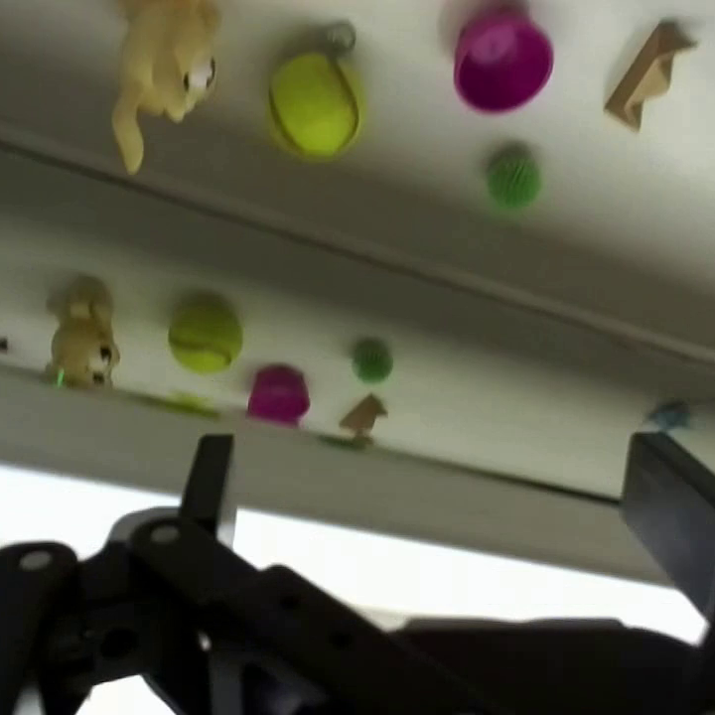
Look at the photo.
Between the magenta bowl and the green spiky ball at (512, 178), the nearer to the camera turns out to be the magenta bowl.
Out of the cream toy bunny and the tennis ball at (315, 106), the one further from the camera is the tennis ball.
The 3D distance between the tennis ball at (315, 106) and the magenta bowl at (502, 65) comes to 119 millimeters.
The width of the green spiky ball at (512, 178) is 40 millimeters.
